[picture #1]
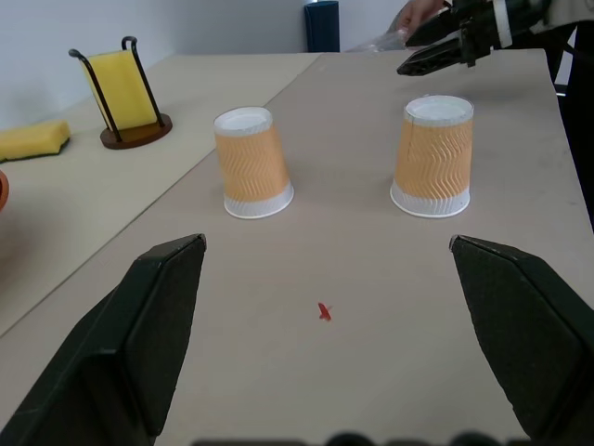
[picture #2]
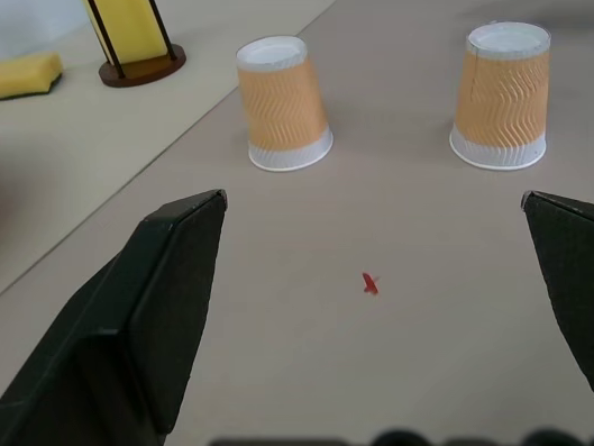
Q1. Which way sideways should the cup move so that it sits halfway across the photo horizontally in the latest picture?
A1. left

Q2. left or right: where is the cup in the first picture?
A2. right

